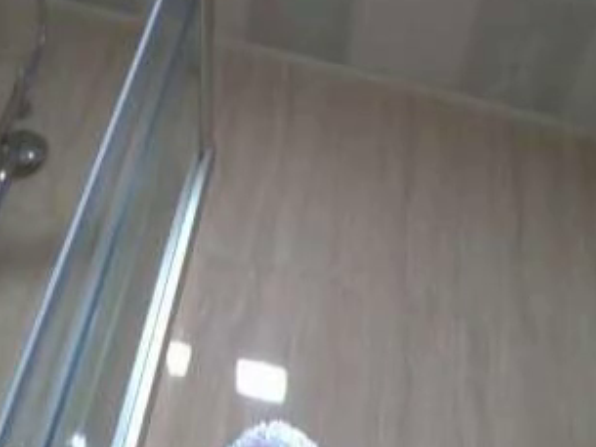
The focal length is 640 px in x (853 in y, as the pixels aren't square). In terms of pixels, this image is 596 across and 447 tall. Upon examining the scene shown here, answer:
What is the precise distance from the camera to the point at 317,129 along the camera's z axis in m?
1.58

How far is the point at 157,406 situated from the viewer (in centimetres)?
116.3

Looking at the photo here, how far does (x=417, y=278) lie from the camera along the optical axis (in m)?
1.37

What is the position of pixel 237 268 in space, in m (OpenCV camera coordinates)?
(-0.129, 0.071, 1.341)

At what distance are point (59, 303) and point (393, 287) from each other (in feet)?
2.49

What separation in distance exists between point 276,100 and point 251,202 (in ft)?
0.87

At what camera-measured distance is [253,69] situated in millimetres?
1661

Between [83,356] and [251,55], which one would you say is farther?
[251,55]

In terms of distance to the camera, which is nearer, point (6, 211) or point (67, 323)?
point (67, 323)

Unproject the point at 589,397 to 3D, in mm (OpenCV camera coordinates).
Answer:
(577, 260, 1266)

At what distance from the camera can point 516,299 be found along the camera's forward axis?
137.3cm

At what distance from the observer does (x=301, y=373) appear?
4.035 ft

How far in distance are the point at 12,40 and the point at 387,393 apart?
44.59 inches

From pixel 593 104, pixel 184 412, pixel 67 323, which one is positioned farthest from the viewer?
pixel 593 104

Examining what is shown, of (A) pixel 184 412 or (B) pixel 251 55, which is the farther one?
(B) pixel 251 55

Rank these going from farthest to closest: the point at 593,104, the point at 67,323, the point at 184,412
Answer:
the point at 593,104, the point at 184,412, the point at 67,323

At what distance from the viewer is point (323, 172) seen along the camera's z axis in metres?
1.50

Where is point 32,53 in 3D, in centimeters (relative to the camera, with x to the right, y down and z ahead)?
(-65.8, -31.5, 157.1)

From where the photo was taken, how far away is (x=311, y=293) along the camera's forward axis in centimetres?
132.6

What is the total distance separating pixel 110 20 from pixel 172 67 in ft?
2.05

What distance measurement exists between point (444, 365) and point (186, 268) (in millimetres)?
549

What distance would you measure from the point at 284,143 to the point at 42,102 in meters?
0.58

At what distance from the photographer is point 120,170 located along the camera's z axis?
0.93 meters
